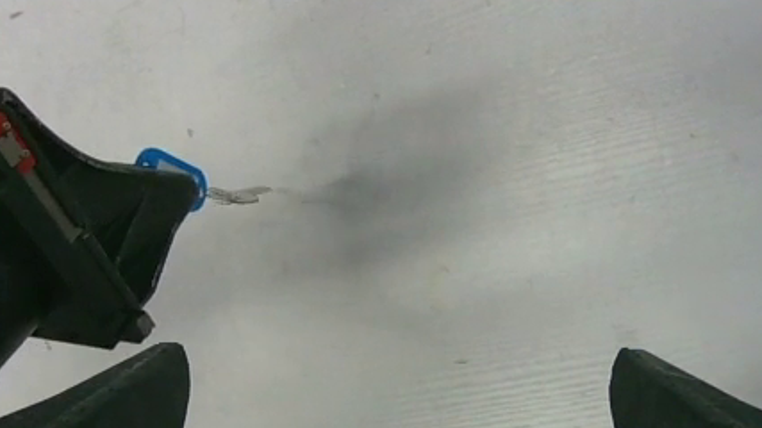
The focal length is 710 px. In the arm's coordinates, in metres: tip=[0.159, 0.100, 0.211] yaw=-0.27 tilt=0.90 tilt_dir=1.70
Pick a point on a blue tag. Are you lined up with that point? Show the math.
Blue tag: at (152, 157)
Where the gripper would land if lowered straight down: (598, 284)
Error right in the picture ≈ -0.178 m
Error up in the picture ≈ 0.058 m
Picture right, in the arm's axes = (cos(yaw), sin(yaw)) = (cos(-0.27), sin(-0.27)) = (0.964, -0.267)
Picture up, in the arm's axes = (-sin(yaw), cos(yaw)) = (0.267, 0.964)
Move = error right × picture right + error up × picture up = -0.178 × (0.964, -0.267) + 0.058 × (0.267, 0.964) = (-0.156, 0.103) m
Goal = tip + move = (0.159, 0.100) + (-0.156, 0.103) = (0.003, 0.203) m
Distance to move = √((-0.156)² + 0.103²) = 0.187 m
Lined up (within 0.02 m)? 0.187 ≥ 0.02, so no
